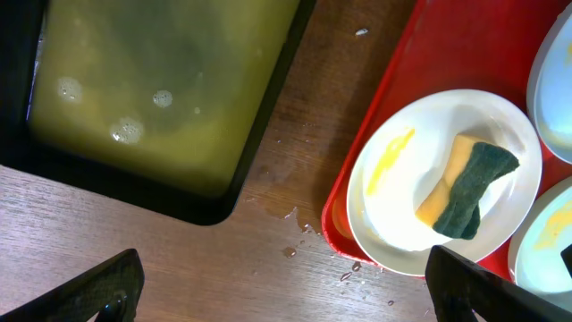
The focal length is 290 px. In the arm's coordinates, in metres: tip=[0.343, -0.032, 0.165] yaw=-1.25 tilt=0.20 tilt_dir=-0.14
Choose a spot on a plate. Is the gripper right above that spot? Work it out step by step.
Plate: pixel (471, 112)
Where the gripper would land: (269, 145)
Offset right in the picture ≈ 0.185 m
Offset up in the picture ≈ 0.031 m
Picture right, in the arm's axes = (cos(yaw), sin(yaw)) = (cos(-1.25), sin(-1.25)) = (0.315, -0.949)
Picture up, in the arm's axes = (-sin(yaw), cos(yaw)) = (0.949, 0.315)
Move = offset right × picture right + offset up × picture up = 0.185 × (0.315, -0.949) + 0.031 × (0.949, 0.315) = (0.088, -0.166) m
New position = tip + move = (0.343, -0.032) + (0.088, -0.166) = (0.431, -0.198) m
Distance to move = √(0.088² + (-0.166)²) = 0.188 m
Lined up (within 0.02 m)? 0.188 ≥ 0.02, so no
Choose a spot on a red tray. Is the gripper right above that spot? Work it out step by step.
Red tray: pixel (471, 39)
Where the gripper would land: (269, 145)
Offset right in the picture ≈ 0.174 m
Offset up in the picture ≈ 0.093 m
Picture right, in the arm's axes = (cos(yaw), sin(yaw)) = (cos(-1.25), sin(-1.25)) = (0.315, -0.949)
Picture up, in the arm's axes = (-sin(yaw), cos(yaw)) = (0.949, 0.315)
Move = offset right × picture right + offset up × picture up = 0.174 × (0.315, -0.949) + 0.093 × (0.949, 0.315) = (0.143, -0.136) m
New position = tip + move = (0.343, -0.032) + (0.143, -0.136) = (0.486, -0.168) m
Distance to move = √(0.143² + (-0.136)²) = 0.197 m
Lined up (within 0.02 m)? 0.197 ≥ 0.02, so no
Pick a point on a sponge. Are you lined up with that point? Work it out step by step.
Sponge: pixel (481, 161)
Where the gripper would land: (269, 145)
Offset right in the picture ≈ 0.182 m
Offset up in the picture ≈ -0.008 m
Picture right, in the arm's axes = (cos(yaw), sin(yaw)) = (cos(-1.25), sin(-1.25)) = (0.315, -0.949)
Picture up, in the arm's axes = (-sin(yaw), cos(yaw)) = (0.949, 0.315)
Move = offset right × picture right + offset up × picture up = 0.182 × (0.315, -0.949) + (-0.008) × (0.949, 0.315) = (0.050, -0.175) m
New position = tip + move = (0.343, -0.032) + (0.050, -0.175) = (0.393, -0.207) m
Distance to move = √(0.050² + (-0.175)²) = 0.182 m
Lined up (within 0.02 m)? 0.182 ≥ 0.02, so no
